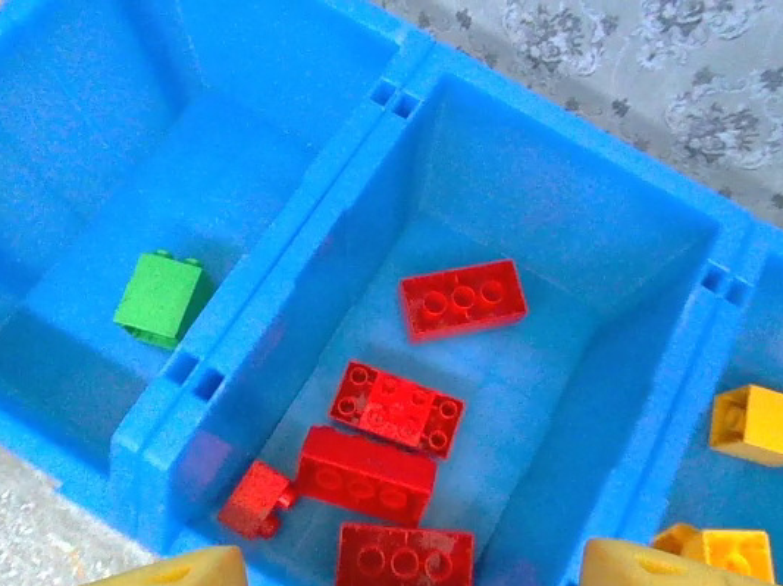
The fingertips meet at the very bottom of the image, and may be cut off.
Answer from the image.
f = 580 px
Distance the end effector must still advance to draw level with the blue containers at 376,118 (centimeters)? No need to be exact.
Approximately 18 cm
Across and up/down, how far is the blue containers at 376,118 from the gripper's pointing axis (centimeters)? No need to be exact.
Left 1 cm / up 6 cm
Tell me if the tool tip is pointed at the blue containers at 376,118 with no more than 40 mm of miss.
No
